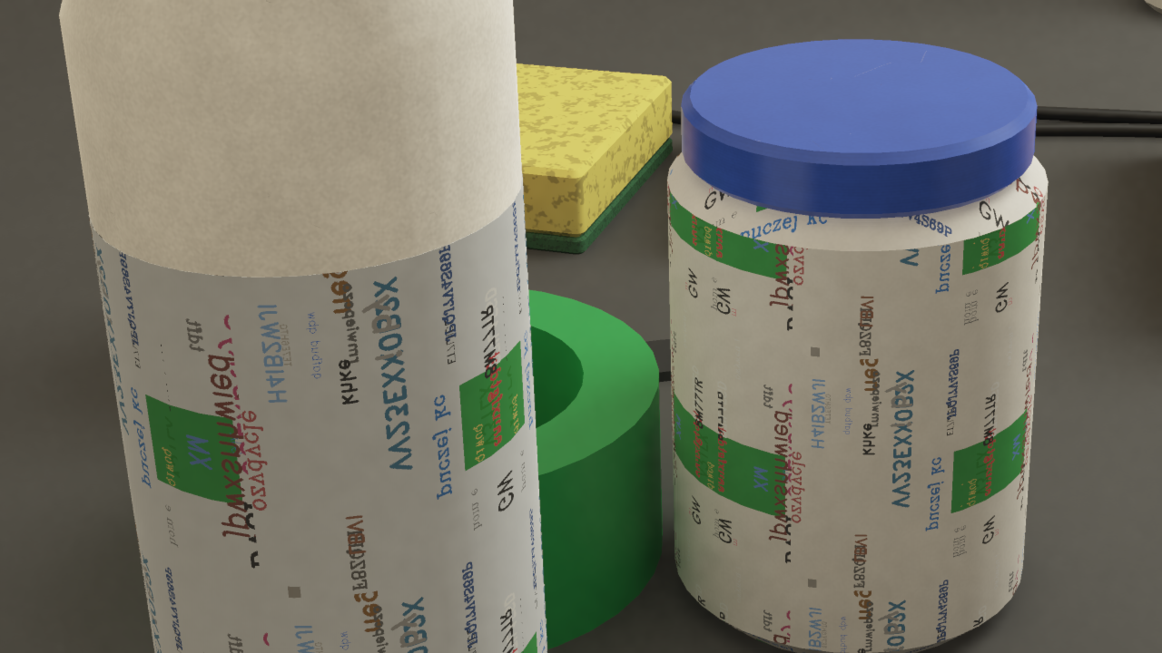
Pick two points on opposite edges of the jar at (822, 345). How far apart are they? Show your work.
Actual span ≈ 8.3 cm
Edge pixels: (671, 345), (1037, 345)
Apparent span = 1037 − 671 = 366 px
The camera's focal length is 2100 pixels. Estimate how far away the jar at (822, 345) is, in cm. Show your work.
Depth = focal length × actual span ÷ apparent span = 2100 × 8.3 ÷ 366 = 47.6 cm
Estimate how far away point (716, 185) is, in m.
0.457
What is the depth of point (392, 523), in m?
0.361
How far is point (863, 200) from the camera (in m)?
0.440
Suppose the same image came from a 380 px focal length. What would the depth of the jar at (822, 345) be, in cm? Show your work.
Depth = focal length × actual span ÷ apparent span = 380 × 8.3 ÷ 366 = 8.6 cm
